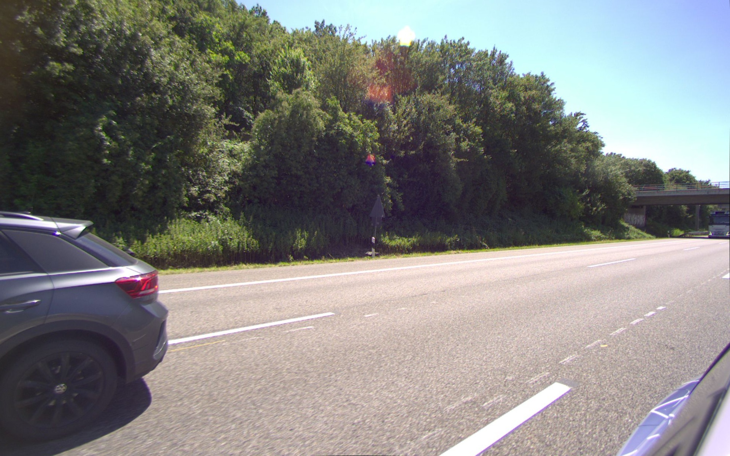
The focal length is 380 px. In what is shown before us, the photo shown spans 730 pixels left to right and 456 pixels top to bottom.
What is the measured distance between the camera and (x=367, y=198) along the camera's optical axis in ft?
69.6

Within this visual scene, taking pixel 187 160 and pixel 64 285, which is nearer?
pixel 64 285

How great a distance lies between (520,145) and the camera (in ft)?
116

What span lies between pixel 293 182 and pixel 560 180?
3625 cm

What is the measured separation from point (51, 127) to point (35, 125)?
20.7 inches

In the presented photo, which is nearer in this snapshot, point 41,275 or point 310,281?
point 41,275

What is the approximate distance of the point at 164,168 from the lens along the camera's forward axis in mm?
14218

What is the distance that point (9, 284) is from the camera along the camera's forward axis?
2484 mm

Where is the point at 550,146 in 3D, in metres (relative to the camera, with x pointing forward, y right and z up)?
(35.47, 17.90, 7.02)

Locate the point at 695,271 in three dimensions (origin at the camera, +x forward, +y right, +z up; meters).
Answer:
(12.41, 11.03, -1.50)

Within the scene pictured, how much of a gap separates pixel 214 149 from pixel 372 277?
47.5 feet

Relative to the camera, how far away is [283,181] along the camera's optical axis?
17876mm

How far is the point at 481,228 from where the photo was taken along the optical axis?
95.1 ft

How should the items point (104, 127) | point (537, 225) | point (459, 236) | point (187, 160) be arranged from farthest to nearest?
point (537, 225) > point (459, 236) > point (187, 160) > point (104, 127)

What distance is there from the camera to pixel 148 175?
1378cm

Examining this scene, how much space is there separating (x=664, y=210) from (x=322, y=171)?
84.0m

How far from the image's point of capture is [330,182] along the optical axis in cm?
1931

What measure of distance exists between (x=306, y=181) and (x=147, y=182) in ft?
23.3

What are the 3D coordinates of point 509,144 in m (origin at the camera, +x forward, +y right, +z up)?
(38.84, 15.37, 7.79)

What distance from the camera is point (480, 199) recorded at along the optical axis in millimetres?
30991

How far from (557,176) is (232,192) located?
38.2 m

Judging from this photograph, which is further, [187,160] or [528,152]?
[528,152]

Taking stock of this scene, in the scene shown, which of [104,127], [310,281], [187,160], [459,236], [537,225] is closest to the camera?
[310,281]
